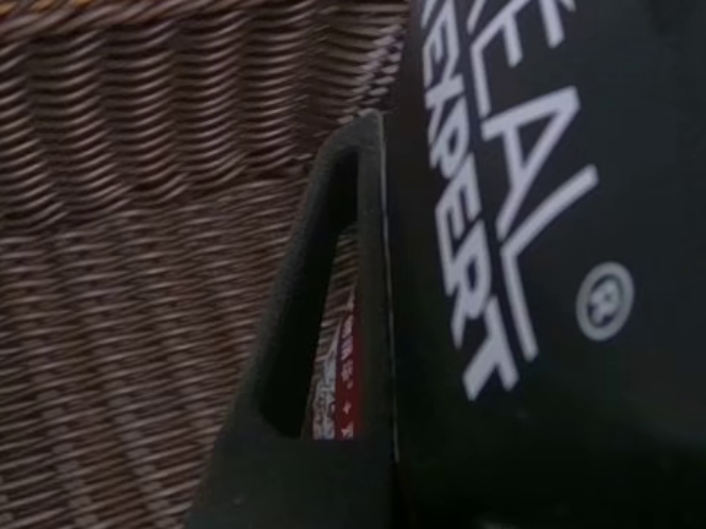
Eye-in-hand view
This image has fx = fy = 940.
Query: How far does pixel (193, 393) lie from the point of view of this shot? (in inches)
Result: 12.7 in.
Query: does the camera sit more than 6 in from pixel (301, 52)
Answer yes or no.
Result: Yes.
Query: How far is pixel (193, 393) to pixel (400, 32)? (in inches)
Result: 5.5 in.
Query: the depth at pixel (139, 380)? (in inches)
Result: 12.6 in.
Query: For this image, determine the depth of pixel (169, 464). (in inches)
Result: 12.3 in.
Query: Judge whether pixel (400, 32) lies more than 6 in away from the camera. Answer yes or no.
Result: Yes.
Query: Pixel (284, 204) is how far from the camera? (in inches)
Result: 13.9 in.
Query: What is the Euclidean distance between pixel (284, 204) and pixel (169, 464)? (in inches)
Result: 4.0 in.
